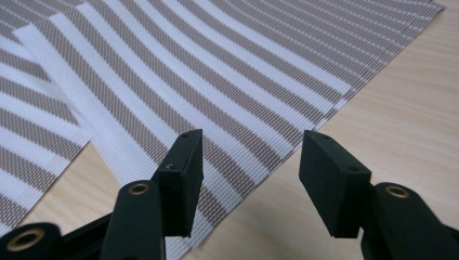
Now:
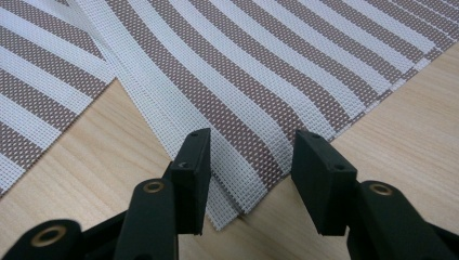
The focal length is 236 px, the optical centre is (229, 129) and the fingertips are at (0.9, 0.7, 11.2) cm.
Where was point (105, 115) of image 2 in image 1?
[80, 174]
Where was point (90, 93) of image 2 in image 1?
[68, 156]
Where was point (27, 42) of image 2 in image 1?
[16, 117]
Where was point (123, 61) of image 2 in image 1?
[95, 125]
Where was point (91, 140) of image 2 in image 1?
[69, 197]
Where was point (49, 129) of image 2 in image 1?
[33, 191]
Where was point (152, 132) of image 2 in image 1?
[118, 185]
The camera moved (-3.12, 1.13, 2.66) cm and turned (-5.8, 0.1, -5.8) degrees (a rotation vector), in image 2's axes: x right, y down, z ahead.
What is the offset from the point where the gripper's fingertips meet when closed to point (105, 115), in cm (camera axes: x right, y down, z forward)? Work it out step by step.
Same point in image 1: (80, 174)
Lens distortion: small
Corrected for the turn = (80, 174) rotated by (5.8, -0.1, 5.8) degrees = (78, 135)
Disparity in x = 78 - 105 = -27 px
Pixels from centre = 78 - 229 = -151 px
Depth = (focal length * move right - pixels from centre * move ahead) / disparity = (236 * (-3.12) - (-151) * 2.66) / (-27) = (-736.32 - (-401.66)) / (-27) = -334.66 / (-27) = 12.4 cm
Right of the camera = (x - centre x) * depth / focal length = (105 - 229) * 12.4 / 236 = -6.5 cm
Down from the camera = (y - centre y) * depth / focal length = (115 - 129) * 12.4 / 236 = -0.7 cm
From the fingertips = (right, down, depth) - fingertips = (-6.5, -0.7, 12.4) - (0.9, 0.7, 11.2) = (-7.4, -1.4, 1.2) cm
Between the fingers? no
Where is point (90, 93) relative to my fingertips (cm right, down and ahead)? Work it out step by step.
Same point in image 1: (68, 156)
Lens distortion: small
Corrected for the turn = (68, 156) rotated by (5.8, -0.1, 5.8) degrees = (67, 116)
Disparity in x = 67 - 90 = -23 px
Pixels from centre = 67 - 229 = -162 px
Depth = (focal length * move right - pixels from centre * move ahead) / disparity = (236 * (-3.12) - (-162) * 2.66) / (-23) = (-736.32 - (-430.92)) / (-23) = -305.4 / (-23) = 13.3 cm
Right of the camera = (x - centre x) * depth / focal length = (90 - 229) * 13.3 / 236 = -7.8 cm
Down from the camera = (y - centre y) * depth / focal length = (93 - 129) * 13.3 / 236 = -2.0 cm
From the fingertips = (right, down, depth) - fingertips = (-7.8, -2.0, 13.3) - (0.9, 0.7, 11.2) = (-8.7, -2.7, 2.1) cm
Between the fingers? no
